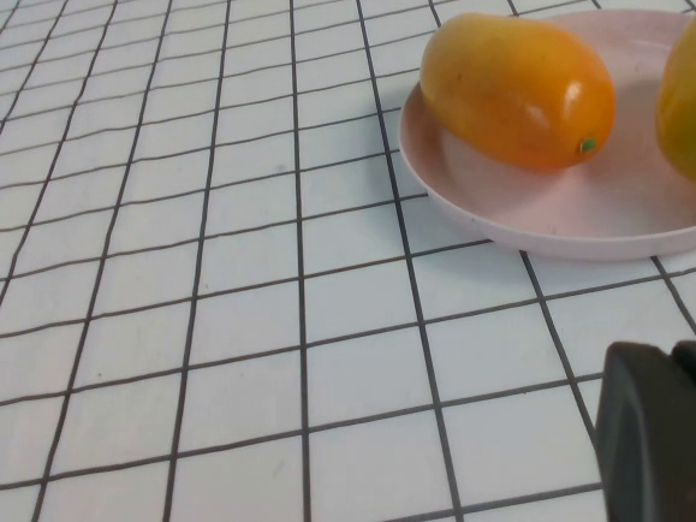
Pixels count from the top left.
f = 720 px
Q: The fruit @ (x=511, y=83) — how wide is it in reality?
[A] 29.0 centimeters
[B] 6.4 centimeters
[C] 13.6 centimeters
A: [B] 6.4 centimeters
